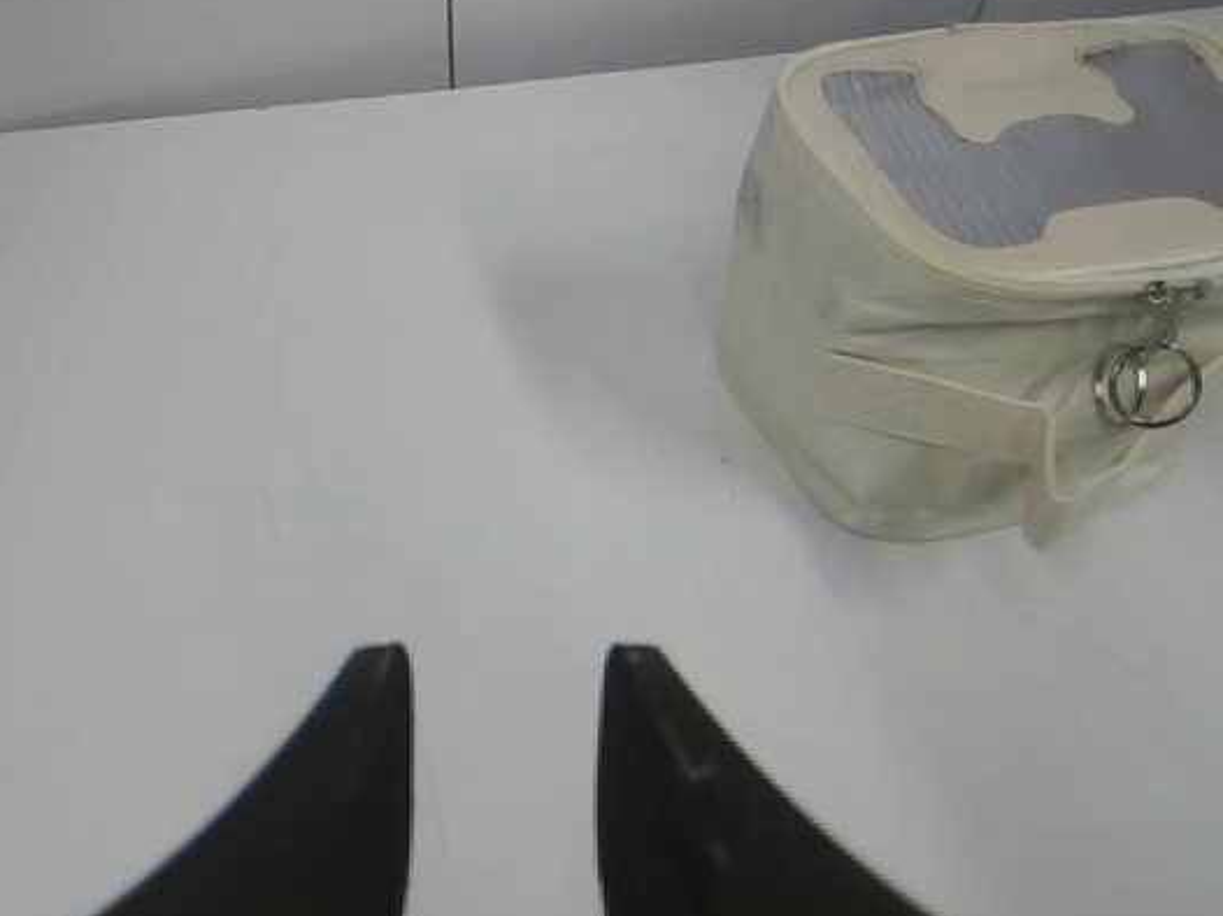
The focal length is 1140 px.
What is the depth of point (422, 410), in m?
0.514
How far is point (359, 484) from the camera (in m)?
0.481
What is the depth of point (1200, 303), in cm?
38.7
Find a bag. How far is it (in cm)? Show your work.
Location: (896, 428)
Endpoints: (970, 26), (970, 533)
Apparent size = 533 − 26 = 507 px
Real size ≈ 20.1 cm
Distance from the camera = focal length × real size / apparent size = 1140 × 20.1 / 507 = 45.2 cm
